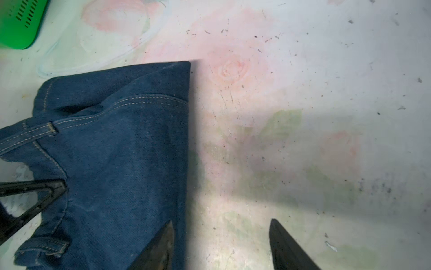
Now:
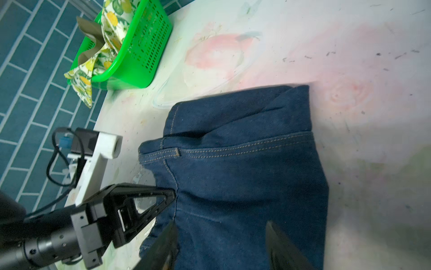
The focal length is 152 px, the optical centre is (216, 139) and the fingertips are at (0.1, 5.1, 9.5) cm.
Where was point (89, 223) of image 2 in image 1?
out of view
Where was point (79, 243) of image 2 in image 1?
out of view
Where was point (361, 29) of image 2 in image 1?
[246, 12]
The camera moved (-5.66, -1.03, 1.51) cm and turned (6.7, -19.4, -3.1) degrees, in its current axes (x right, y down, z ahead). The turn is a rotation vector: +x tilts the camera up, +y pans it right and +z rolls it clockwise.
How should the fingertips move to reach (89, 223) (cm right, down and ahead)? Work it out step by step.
Match in image 1: out of view, so can't triangulate
Estimated depth ≈ 15.5 cm
Right of the camera ≈ -13.1 cm
Down from the camera ≈ 8.0 cm
Offset = (right, down, depth) − fingertips = (-13.1, 8.0, 15.5) − (0.1, 5.1, 9.5) = (-13.2, 2.9, 6.0) cm
Between the fingers? no
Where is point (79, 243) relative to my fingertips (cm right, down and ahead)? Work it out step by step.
Match in image 1: out of view, so can't triangulate
Estimated depth ≈ 15.2 cm
Right of the camera ≈ -13.9 cm
Down from the camera ≈ 9.7 cm
Offset = (right, down, depth) − fingertips = (-13.9, 9.7, 15.2) − (0.1, 5.1, 9.5) = (-14.0, 4.6, 5.7) cm
Between the fingers? no
